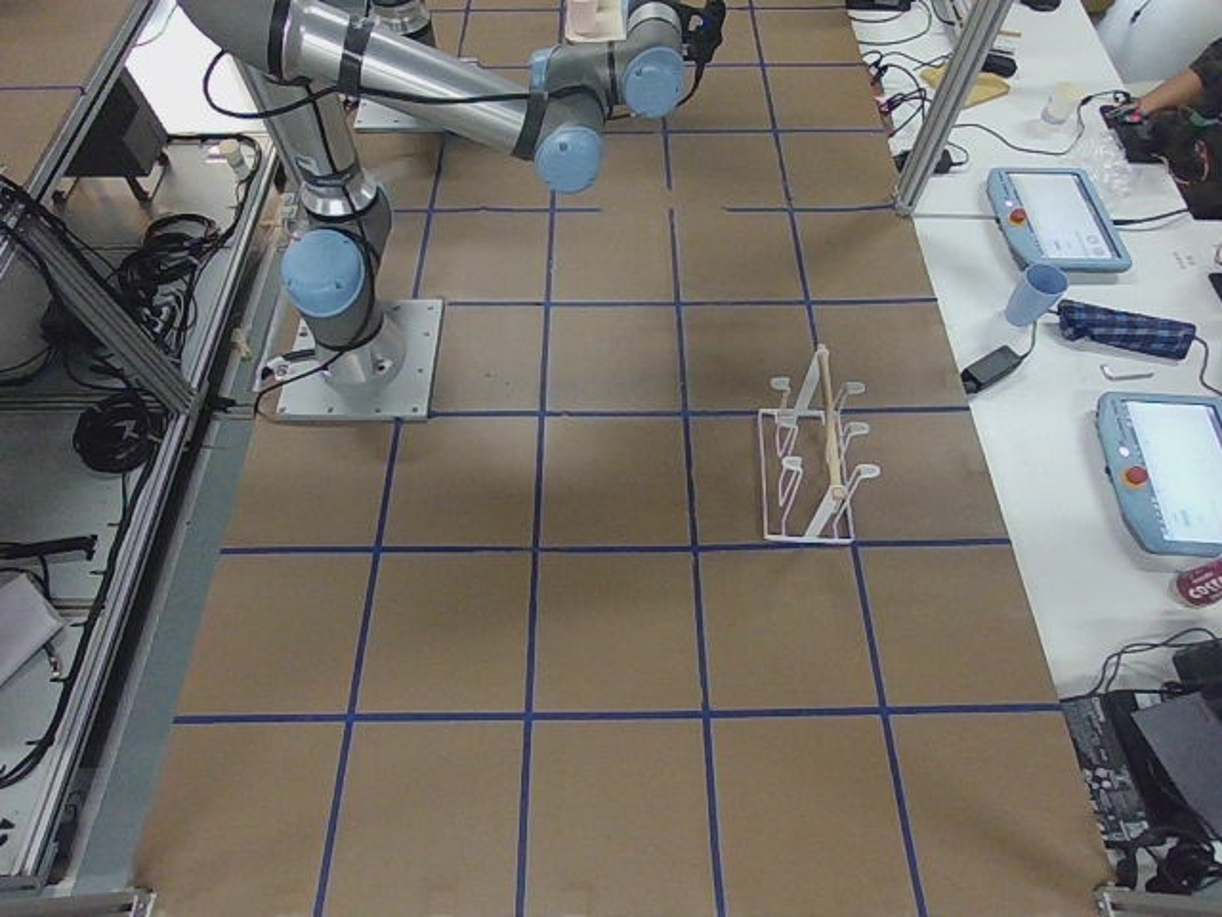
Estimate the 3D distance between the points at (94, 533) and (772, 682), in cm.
173.1
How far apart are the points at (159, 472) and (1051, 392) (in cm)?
209.0
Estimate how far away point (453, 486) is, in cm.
111.7
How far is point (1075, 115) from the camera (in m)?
1.66
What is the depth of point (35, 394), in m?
1.97
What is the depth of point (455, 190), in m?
1.45
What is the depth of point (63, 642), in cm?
164.0
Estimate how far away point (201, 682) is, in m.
0.97
